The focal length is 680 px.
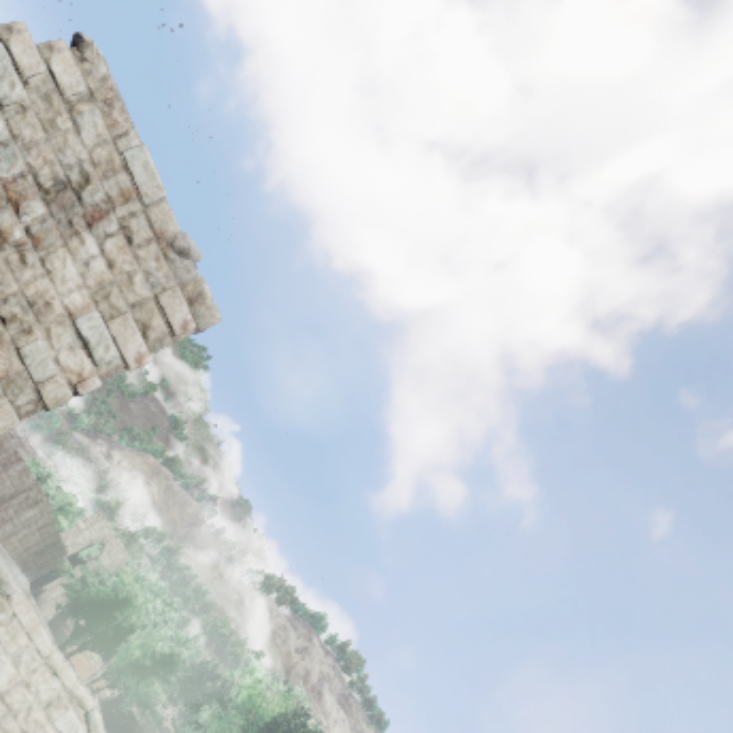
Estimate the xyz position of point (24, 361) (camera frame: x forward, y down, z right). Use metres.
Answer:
(8.70, -0.08, -4.70)

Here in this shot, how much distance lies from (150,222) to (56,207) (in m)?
1.32

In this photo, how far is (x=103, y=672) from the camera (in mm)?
43482

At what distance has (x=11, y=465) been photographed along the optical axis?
33.4 m

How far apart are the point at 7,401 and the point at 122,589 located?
44.9m

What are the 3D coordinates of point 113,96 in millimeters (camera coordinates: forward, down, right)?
(9491, -3706, -3601)

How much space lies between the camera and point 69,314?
9095 mm

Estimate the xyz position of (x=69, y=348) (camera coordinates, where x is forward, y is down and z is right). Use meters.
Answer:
(9.09, -0.25, -4.23)

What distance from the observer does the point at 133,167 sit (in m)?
9.61

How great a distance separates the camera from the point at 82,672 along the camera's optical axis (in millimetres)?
59664

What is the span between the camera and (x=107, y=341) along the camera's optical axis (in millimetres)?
9340

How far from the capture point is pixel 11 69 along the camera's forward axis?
864cm

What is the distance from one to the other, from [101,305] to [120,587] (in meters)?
45.1

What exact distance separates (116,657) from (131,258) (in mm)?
41903

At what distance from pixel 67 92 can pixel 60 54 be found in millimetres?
470

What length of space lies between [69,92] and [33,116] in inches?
23.4

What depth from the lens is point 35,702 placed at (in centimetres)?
973

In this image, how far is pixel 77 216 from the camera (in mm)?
9176
